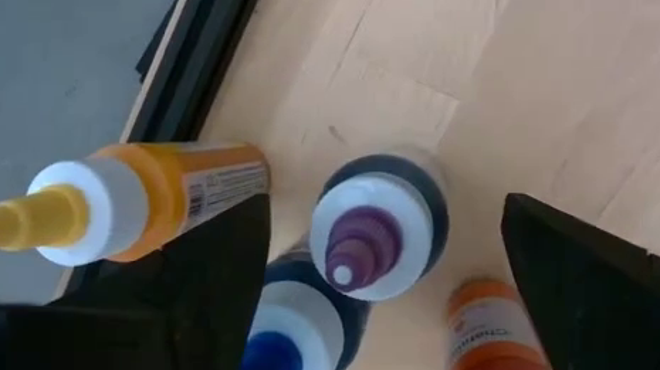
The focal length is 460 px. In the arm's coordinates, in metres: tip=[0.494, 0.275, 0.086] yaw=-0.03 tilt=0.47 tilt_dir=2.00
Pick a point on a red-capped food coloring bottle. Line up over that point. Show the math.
Red-capped food coloring bottle: at (496, 356)
Where the gripper would land: (393, 214)
Gap right in the image: about 0.025 m
Gap up in the image: about -0.041 m
Image right, in the arm's axes = (cos(yaw), sin(yaw)) = (cos(-0.03), sin(-0.03)) = (1.000, -0.030)
Image up, in the arm's axes = (-sin(yaw), cos(yaw)) = (0.030, 1.000)
Move = gap right * image right + gap up * image up = 0.025 * (1.000, -0.030) + (-0.041) * (0.030, 1.000) = (0.024, -0.042) m
New position = tip + move = (0.494, 0.275) + (0.024, -0.042) = (0.518, 0.233) m
Distance to move = sqrt(0.024^2 + (-0.042)^2) = 0.048 m
Lined up already (within 0.02 m)? 0.048 >= 0.02, so no
